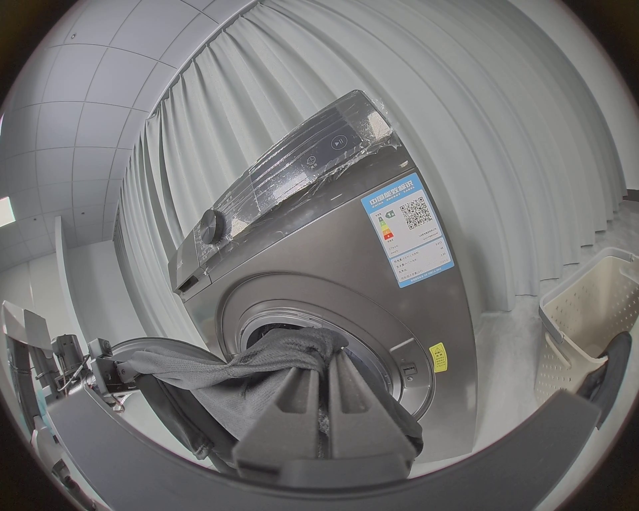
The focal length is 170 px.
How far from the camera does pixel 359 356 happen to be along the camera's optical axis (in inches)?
8.96

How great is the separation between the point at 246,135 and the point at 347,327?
108.8 centimetres

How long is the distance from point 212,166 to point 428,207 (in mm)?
1212

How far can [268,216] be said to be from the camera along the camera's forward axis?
21.8cm

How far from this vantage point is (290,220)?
213mm

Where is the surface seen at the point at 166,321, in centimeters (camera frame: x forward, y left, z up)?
(125.0, 147.0, -63.8)

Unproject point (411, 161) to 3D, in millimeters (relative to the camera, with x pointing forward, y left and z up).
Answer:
(154, -95, 98)

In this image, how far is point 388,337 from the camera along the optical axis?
212mm

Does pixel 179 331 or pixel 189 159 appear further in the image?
pixel 179 331

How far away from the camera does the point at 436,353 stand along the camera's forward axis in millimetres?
183

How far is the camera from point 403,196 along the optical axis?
0.16 metres

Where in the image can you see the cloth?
(280, 352)

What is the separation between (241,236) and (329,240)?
133 millimetres

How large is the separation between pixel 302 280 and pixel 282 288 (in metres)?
0.04

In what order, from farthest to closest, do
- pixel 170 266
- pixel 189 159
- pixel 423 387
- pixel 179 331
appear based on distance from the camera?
pixel 179 331
pixel 189 159
pixel 170 266
pixel 423 387

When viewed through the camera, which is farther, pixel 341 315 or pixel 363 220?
pixel 341 315

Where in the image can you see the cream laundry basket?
(586, 320)

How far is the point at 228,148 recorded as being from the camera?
86.4 cm

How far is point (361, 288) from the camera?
0.668 ft
